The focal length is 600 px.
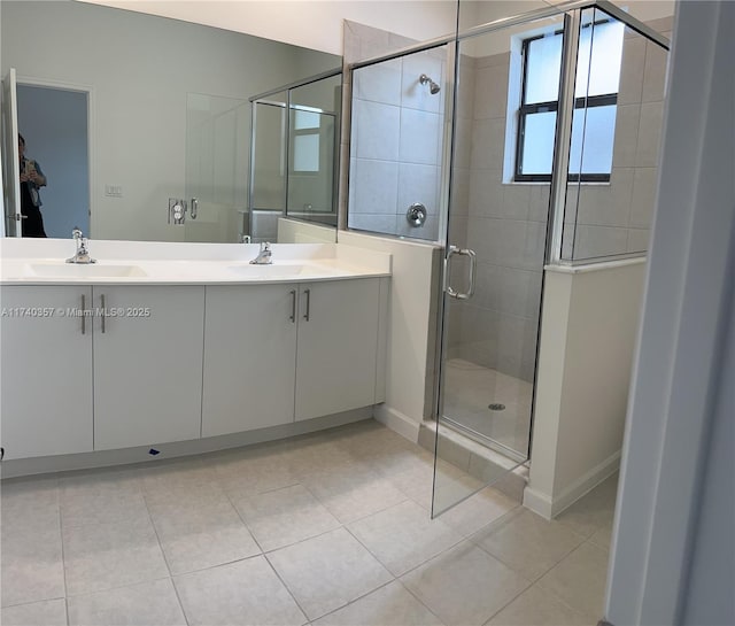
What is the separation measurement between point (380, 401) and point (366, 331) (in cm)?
40

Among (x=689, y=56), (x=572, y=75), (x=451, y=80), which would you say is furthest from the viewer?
(x=451, y=80)

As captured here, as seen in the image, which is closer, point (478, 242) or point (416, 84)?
point (478, 242)

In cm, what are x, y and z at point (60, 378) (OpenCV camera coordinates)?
(-120, 25, 235)

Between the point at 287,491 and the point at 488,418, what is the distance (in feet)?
3.01

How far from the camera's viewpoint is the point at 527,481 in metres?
2.44

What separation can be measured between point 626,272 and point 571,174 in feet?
1.72

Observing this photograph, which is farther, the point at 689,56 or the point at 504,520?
the point at 504,520

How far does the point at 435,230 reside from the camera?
3.29 metres

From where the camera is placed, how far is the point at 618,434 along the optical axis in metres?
2.77

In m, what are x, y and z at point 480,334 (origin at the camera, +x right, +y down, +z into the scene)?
(0.49, 0.09, 2.61)

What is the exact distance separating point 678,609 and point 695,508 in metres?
0.07

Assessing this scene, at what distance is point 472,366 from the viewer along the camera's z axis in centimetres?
262

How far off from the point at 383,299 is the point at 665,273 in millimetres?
2737

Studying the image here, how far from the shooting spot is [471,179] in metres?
2.61

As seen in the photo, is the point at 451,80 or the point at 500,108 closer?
the point at 500,108

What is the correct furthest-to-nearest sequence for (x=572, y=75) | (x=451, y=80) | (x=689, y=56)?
(x=451, y=80), (x=572, y=75), (x=689, y=56)

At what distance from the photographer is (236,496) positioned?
7.88 feet

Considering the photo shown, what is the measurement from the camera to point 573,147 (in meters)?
2.31

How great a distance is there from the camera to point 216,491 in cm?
244

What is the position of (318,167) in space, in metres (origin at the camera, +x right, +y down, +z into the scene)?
(-0.27, -0.81, 3.36)

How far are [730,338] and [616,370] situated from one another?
7.96 ft

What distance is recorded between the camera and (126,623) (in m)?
1.67
